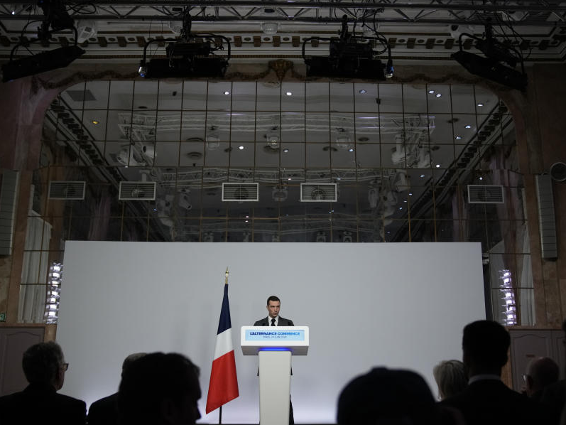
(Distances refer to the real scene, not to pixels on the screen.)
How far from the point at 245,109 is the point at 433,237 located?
13.3 feet

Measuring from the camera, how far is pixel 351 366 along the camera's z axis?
29.7 ft

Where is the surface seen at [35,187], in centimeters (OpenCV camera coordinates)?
(-404, -40, 1005)

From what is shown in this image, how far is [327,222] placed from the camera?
1013cm

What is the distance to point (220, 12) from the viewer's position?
9631 mm

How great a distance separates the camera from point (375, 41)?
9.85 metres

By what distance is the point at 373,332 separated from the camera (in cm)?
920

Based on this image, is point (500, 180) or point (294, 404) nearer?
point (294, 404)

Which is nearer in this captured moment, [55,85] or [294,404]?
[294,404]

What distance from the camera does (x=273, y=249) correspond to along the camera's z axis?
375 inches

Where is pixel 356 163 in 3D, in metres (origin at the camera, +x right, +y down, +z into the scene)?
(1.22, -0.81, 10.28)

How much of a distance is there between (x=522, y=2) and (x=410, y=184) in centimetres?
318

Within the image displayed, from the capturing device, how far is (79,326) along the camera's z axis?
364 inches

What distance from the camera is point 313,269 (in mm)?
9477

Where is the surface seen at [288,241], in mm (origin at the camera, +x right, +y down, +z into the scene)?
(91, 462, 9932)

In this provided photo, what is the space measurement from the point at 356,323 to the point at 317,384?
3.54 feet

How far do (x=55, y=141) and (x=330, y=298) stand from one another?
532 centimetres

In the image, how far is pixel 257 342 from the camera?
620 cm

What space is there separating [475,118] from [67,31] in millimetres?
6892

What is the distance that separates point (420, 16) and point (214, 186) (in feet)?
13.7
